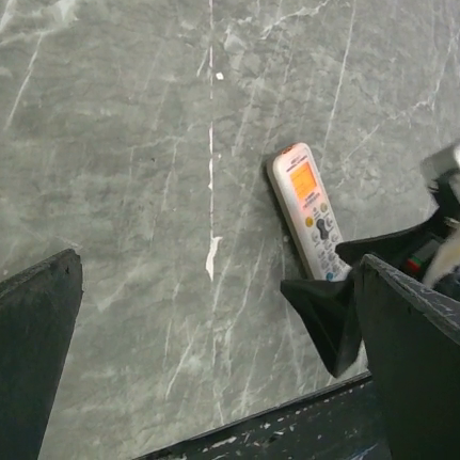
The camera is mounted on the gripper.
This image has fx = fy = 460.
Query: How far past the fingertips, in the pointing direction, is the white remote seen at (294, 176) (cm)? Number only.
Result: 17.1
Query: Left/right offset of the white remote with respect to the end effector (cm)? Number only. Use signs: + is right.
Result: 4.9
